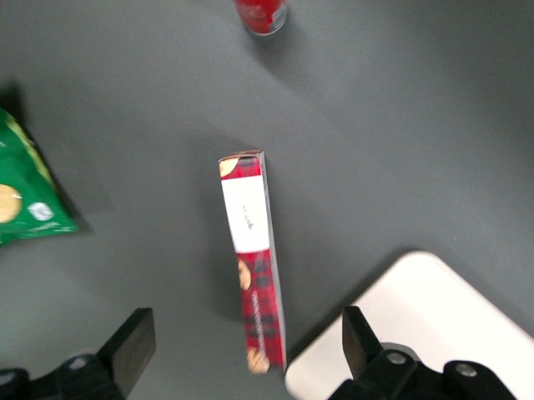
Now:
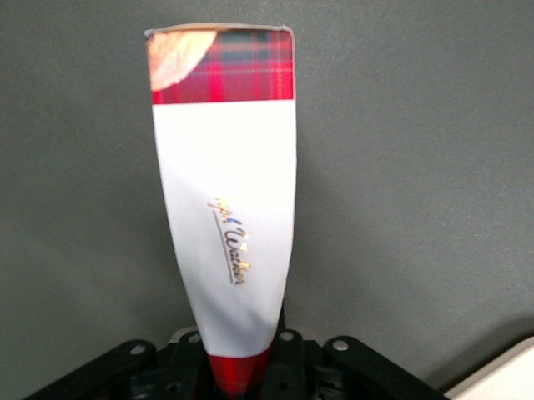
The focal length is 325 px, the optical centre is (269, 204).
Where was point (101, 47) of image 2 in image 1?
[194, 153]
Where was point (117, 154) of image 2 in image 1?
[204, 196]
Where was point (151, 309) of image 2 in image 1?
[226, 264]
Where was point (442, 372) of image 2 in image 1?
[369, 278]
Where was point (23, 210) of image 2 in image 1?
[166, 226]
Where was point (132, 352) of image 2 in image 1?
on the gripper
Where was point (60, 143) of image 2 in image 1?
[180, 195]
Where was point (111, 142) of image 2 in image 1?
[201, 191]
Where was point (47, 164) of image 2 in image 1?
[175, 204]
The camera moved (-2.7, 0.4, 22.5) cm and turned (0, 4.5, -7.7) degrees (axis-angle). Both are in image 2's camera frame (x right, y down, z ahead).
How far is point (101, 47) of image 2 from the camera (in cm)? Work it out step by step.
In image 1: (194, 153)
Lens distortion: small
Corrected for the turn = (194, 153) rotated by (0, -4.5, 7.7) degrees = (174, 140)
Disparity in y = 140 - 47 = 93 px
Pixels from centre = 140 - 204 = -64 px
Depth = (focal length * move down - pixels from centre * move ahead) / disparity = (325 * 0.4 - (-64) * 22.5) / 93 = (130 - (-1440)) / 93 = 1570 / 93 = 16.9 cm
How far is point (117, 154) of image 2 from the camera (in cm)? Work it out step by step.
In image 1: (204, 196)
Lens distortion: small
Corrected for the turn = (204, 196) rotated by (0, -4.5, 7.7) degrees = (179, 185)
Disparity in x = 179 - 117 = 62 px
Pixels from centre = 179 - 269 = -90 px
Depth = (focal length * move right - pixels from centre * move ahead) / disparity = (325 * (-2.7) - (-90) * 22.5) / 62 = (-877.5 - (-2025)) / 62 = 1147.5 / 62 = 18.5 cm
